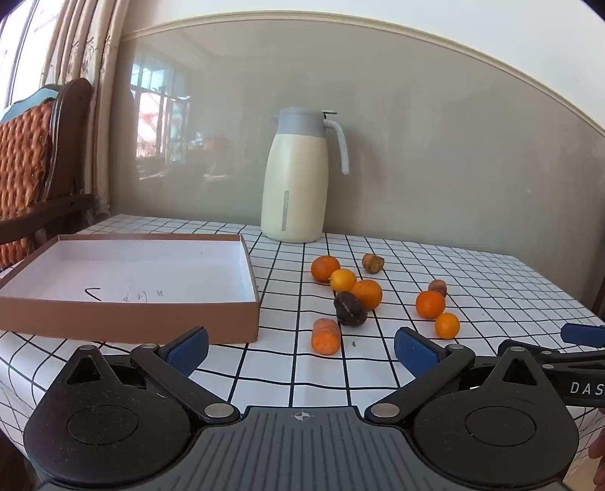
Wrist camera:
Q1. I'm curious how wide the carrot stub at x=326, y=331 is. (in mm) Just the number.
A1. 27

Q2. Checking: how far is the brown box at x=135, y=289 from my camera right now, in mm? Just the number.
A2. 321

